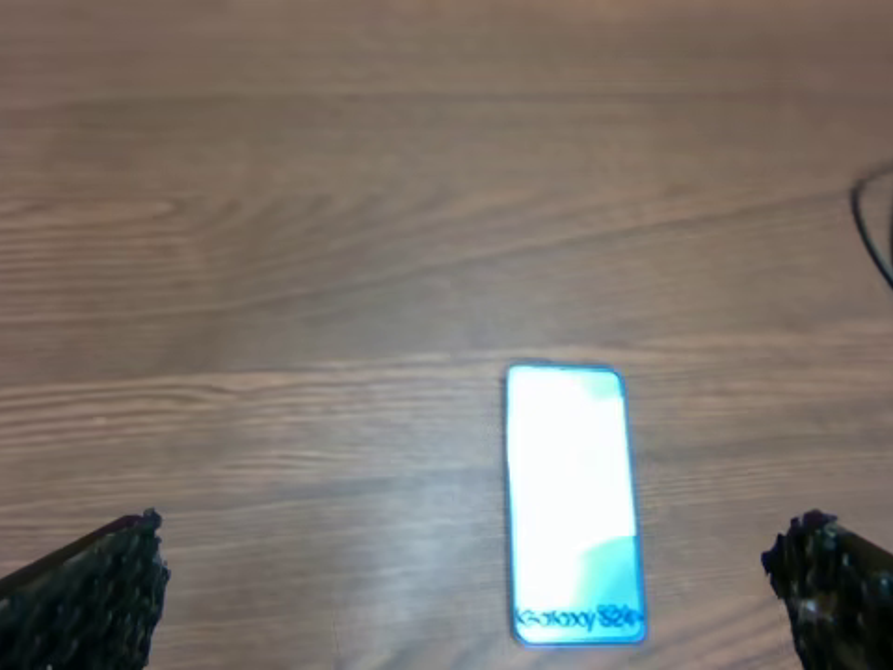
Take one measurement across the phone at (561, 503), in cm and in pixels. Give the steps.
Actual size ≈ 7.7 cm
Edges: (508, 506), (634, 501)
Size in the image = √((634 - 508)² + (506 - 501)²) = 126 px
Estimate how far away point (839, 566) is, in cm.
7.8
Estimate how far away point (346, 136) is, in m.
0.43
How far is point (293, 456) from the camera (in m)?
0.35
